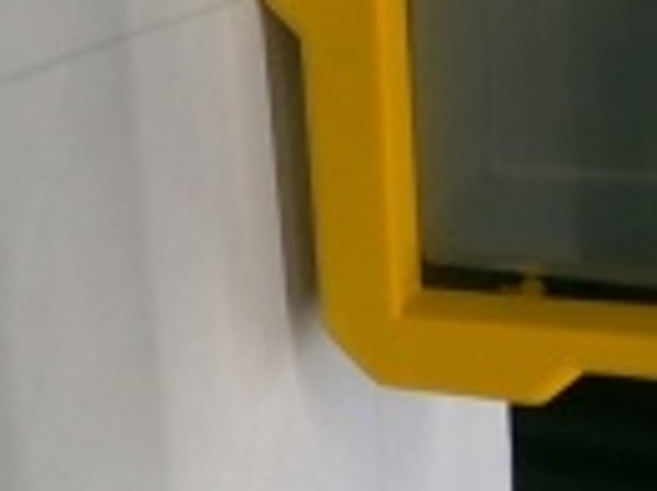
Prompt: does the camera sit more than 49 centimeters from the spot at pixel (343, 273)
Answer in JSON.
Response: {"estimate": false}

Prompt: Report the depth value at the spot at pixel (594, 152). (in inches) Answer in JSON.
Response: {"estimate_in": 8}

